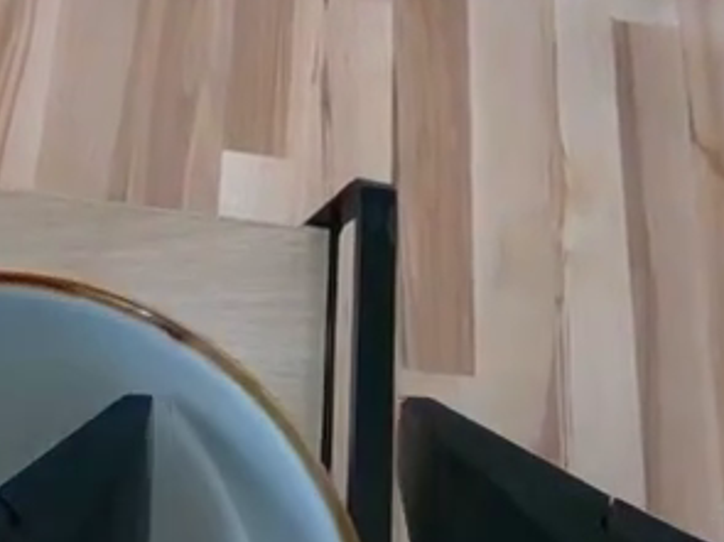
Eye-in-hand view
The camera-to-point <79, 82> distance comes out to 37.5 cm.
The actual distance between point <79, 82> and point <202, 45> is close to 6.7 cm.
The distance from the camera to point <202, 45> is 40.3 cm.
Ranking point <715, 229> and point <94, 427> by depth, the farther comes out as point <715, 229>.
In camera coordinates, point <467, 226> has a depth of 42.6 cm.
